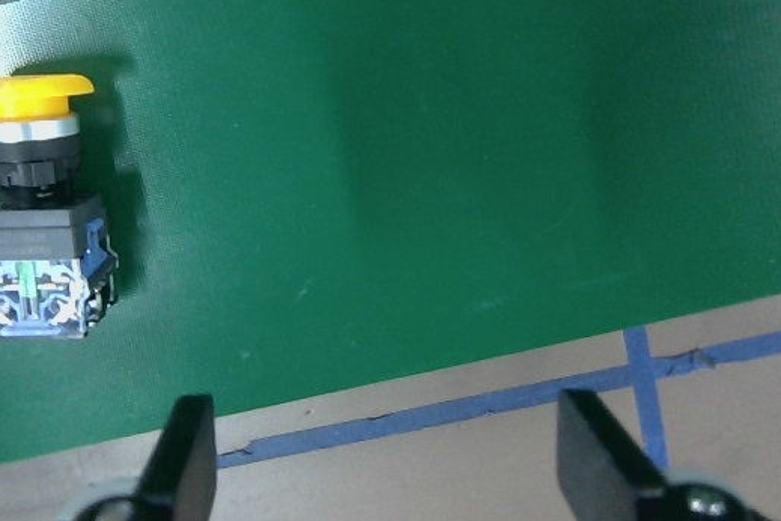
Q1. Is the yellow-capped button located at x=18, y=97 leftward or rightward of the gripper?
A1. For the yellow-capped button located at x=18, y=97, it's left.

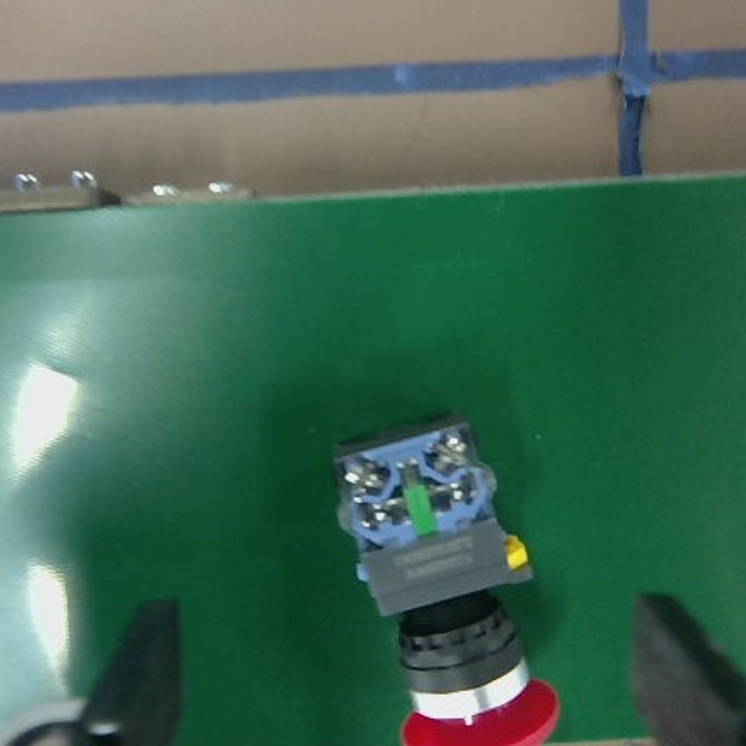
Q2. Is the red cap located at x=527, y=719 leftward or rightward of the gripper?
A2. For the red cap located at x=527, y=719, it's right.

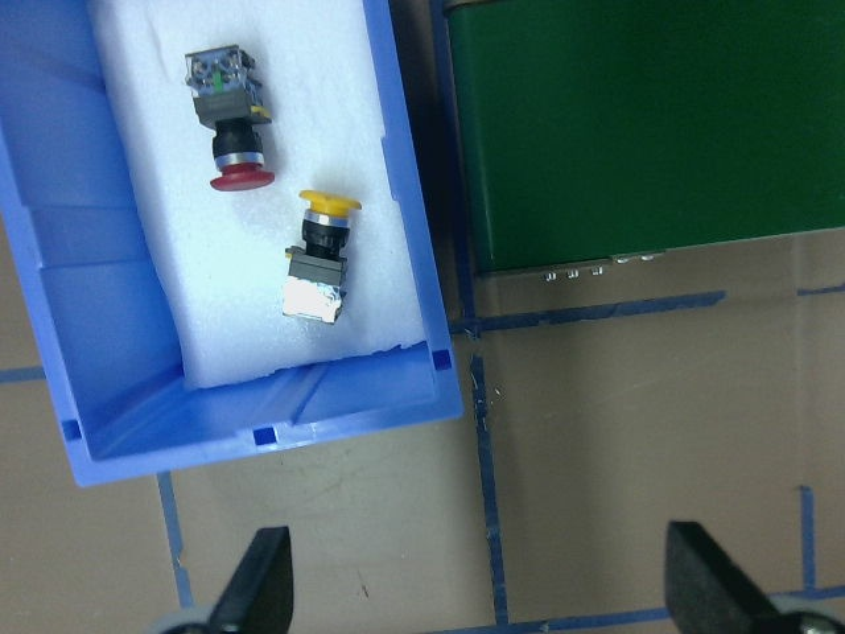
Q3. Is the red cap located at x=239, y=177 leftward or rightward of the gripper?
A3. For the red cap located at x=239, y=177, it's left.

